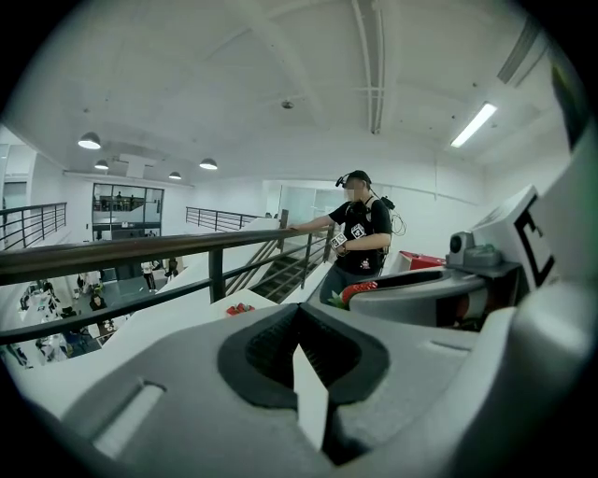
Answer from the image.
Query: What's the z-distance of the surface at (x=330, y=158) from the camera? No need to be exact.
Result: 301 cm
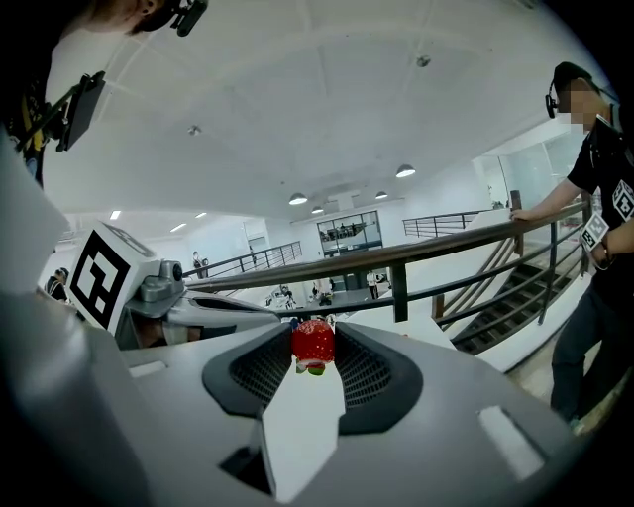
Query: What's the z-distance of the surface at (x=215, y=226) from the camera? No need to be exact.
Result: 495 cm
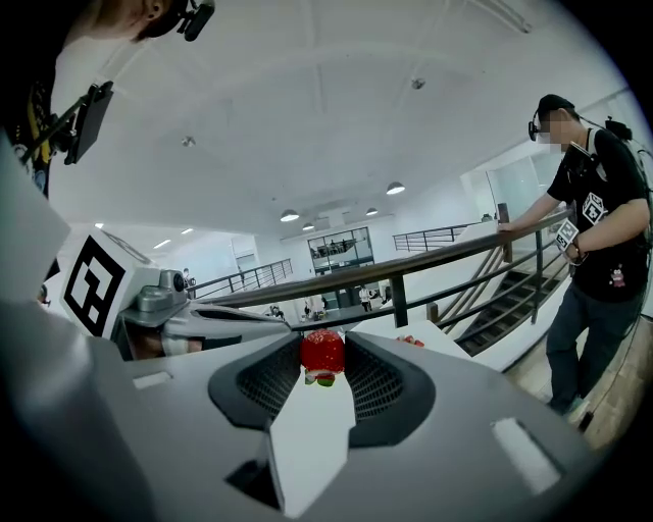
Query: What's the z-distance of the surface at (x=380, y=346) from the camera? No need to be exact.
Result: 7 cm
